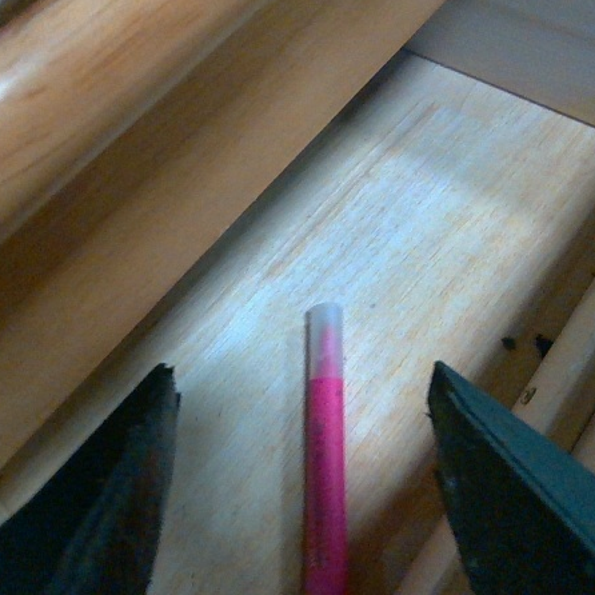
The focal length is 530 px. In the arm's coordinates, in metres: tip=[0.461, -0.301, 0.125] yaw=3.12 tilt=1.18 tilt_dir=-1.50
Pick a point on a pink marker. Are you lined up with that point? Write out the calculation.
Pink marker: at (324, 462)
Going straight down, the gripper lands at: (335, 530)
Gap right in the image ≈ -0.002 m
Gap up in the image ≈ 0.026 m
Image right, in the arm's axes = (cos(yaw), sin(yaw)) = (cos(3.12), sin(3.12)) = (-1.000, 0.022)
Image up, in the arm's axes = (-sin(yaw), cos(yaw)) = (-0.022, -1.000)
Move = gap right × image right + gap up × image up = -0.002 × (-1.000, 0.022) + 0.026 × (-0.022, -1.000) = (0.001, -0.026) m
New position = tip + move = (0.461, -0.301) + (0.001, -0.026) = (0.462, -0.327) m
Distance to move = √(0.001² + (-0.026)²) = 0.026 m
Lined up (within 0.02 m)? 0.026 ≥ 0.02, so no
